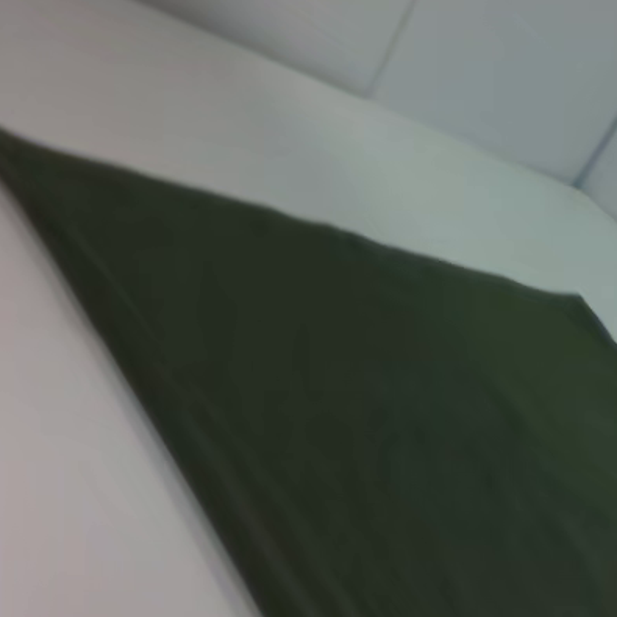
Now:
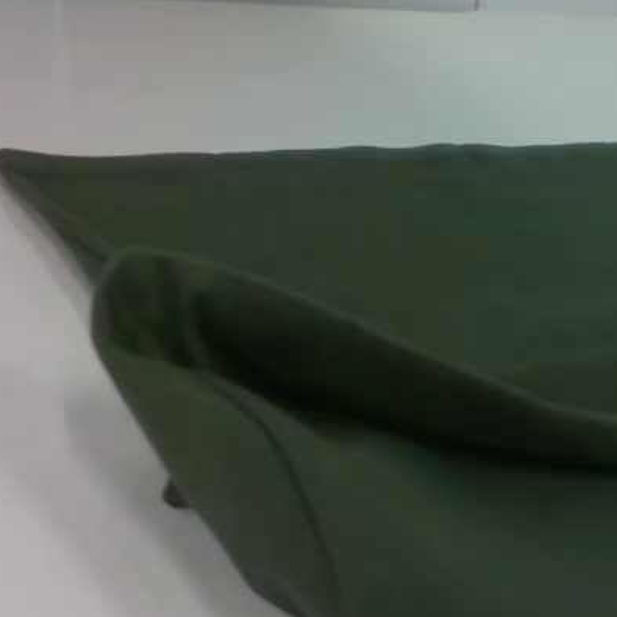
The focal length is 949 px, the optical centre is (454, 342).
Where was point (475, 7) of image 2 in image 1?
[368, 94]
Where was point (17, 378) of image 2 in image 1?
[0, 333]
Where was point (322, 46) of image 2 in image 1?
[239, 92]
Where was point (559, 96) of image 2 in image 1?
[422, 207]
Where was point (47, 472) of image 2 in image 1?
[28, 417]
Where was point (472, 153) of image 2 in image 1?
[350, 240]
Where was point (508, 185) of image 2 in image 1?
[374, 277]
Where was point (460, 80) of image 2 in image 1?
[347, 165]
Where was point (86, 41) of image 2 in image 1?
[37, 17]
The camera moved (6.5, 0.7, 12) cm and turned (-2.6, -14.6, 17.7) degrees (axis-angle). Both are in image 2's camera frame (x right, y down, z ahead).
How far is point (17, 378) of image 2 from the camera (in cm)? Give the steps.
Same point in image 1: (0, 333)
Lens distortion: too large to triangulate
Depth by eye ≈ 31.7 cm
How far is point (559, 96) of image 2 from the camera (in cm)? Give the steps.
Same point in image 1: (422, 207)
Lens distortion: small
Without the rotation = (422, 207) rotated by (2.6, 14.6, -17.7) degrees = (616, 139)
Parallax in x = 616 − 559 = 57 px
Pixels from centre = 616 − 454 = 162 px
Depth = (focal length × move right − pixels from centre × move ahead) ÷ parallax = (949 × 6.5 − 162 × 12) ÷ 57 = (6168.5 − 1944) ÷ 57 = 4224.5 ÷ 57 = 74.1 cm
